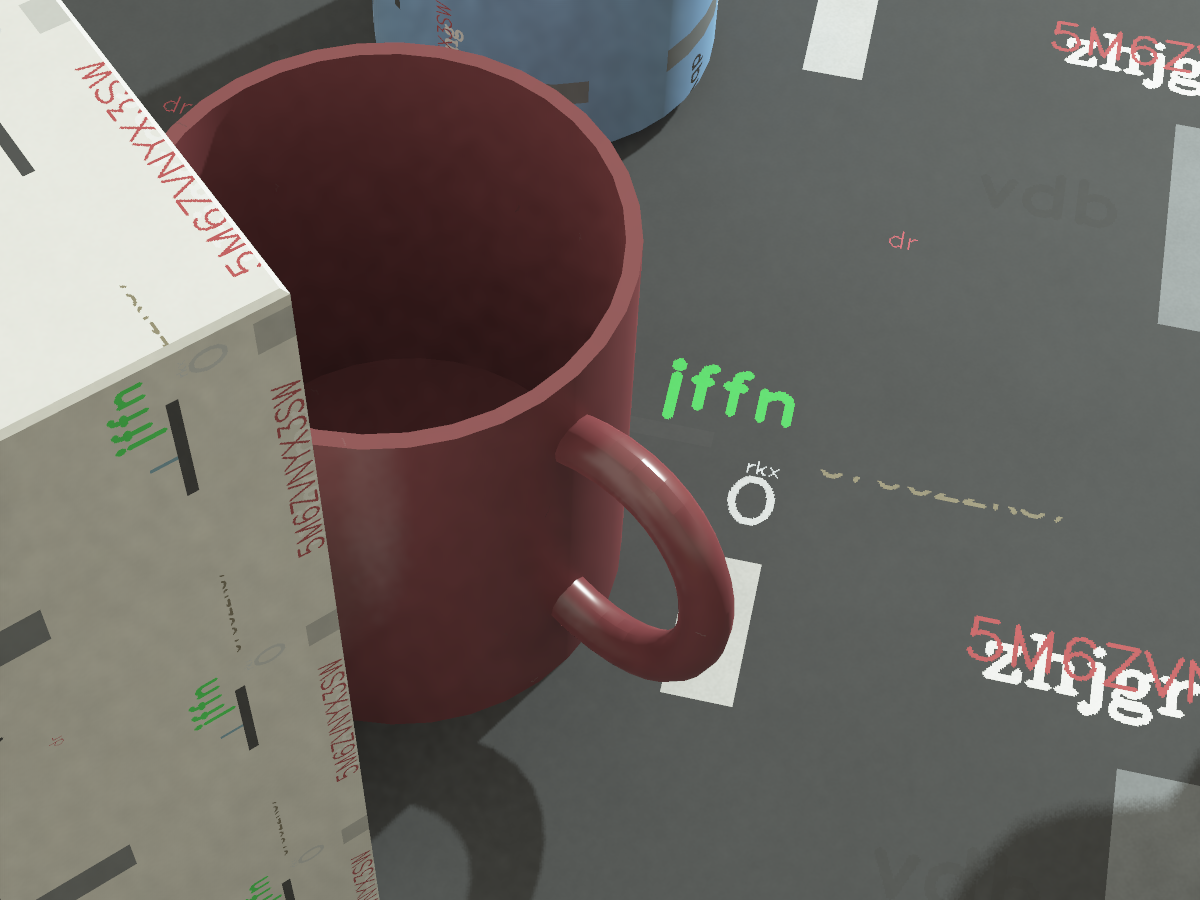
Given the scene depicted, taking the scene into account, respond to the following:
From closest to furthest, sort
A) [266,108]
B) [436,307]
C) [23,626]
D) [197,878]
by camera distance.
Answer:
1. [23,626]
2. [197,878]
3. [266,108]
4. [436,307]

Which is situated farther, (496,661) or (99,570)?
(496,661)

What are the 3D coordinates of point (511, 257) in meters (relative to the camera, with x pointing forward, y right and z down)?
(0.435, -0.018, -0.039)

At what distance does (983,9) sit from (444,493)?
0.831 ft

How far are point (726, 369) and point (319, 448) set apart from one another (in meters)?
0.15

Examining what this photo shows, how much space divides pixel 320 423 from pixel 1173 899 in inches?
7.93

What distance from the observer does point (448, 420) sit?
46.5cm

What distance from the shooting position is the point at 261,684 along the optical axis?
12.04 inches

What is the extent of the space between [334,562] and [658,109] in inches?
6.99

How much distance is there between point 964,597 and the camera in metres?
0.45

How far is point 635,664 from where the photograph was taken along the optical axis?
0.40m

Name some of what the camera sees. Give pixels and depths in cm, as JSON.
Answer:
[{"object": "mug", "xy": [448, 315], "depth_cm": 46.0}]

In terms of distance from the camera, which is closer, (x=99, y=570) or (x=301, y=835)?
(x=99, y=570)

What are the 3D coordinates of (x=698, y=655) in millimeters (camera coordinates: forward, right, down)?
(383, 18, 37)

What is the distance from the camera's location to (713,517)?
0.46 meters

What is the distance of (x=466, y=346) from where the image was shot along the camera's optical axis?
467mm

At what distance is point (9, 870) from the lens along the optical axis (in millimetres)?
301

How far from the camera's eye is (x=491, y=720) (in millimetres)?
429
